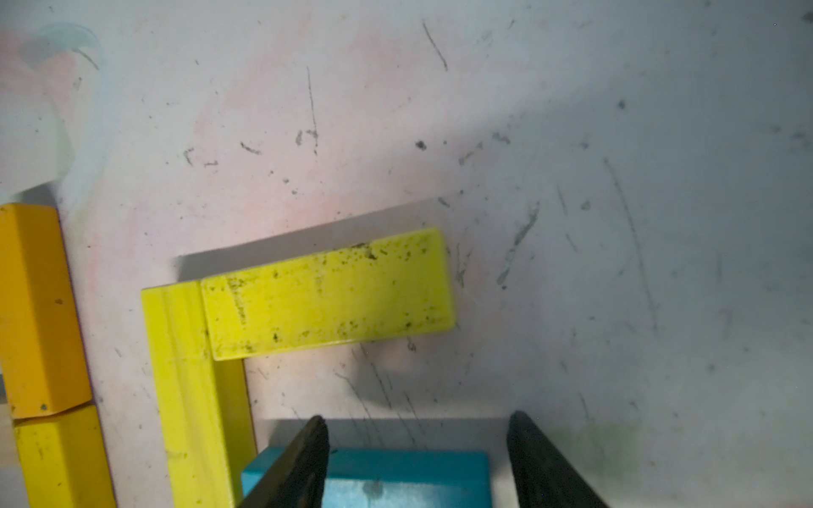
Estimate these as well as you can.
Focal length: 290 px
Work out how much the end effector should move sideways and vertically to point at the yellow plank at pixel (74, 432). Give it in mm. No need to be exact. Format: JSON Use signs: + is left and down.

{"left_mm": 158, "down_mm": 38}

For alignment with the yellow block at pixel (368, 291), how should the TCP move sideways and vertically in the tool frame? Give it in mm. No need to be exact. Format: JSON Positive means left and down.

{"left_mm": 14, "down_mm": -38}

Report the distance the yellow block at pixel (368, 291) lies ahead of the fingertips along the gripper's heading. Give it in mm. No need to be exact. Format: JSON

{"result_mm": 17}

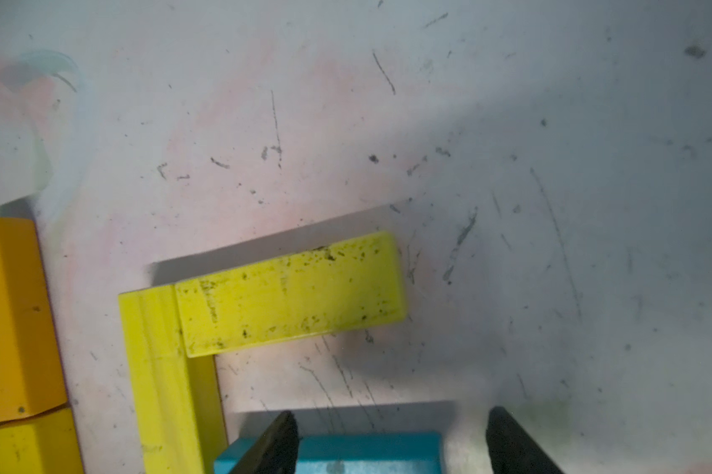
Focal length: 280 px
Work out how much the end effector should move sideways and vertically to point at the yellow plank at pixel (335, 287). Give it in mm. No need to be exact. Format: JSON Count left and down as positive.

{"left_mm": 19, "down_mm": -33}

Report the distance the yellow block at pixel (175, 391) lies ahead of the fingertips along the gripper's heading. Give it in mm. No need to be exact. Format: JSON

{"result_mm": 19}

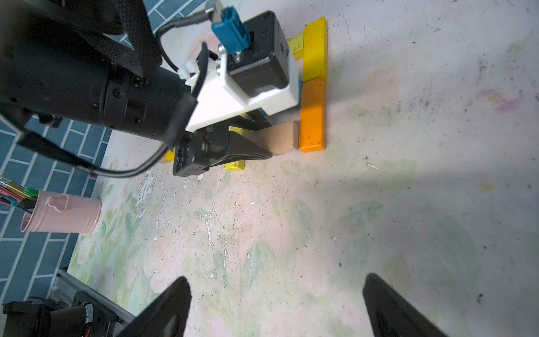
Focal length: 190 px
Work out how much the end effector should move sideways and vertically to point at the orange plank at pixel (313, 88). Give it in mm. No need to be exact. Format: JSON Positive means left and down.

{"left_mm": -50, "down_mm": -72}

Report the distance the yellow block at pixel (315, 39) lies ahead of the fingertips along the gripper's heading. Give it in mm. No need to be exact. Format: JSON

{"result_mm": 245}

